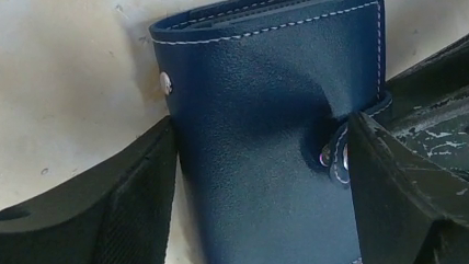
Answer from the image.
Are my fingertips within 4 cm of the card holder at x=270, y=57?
yes
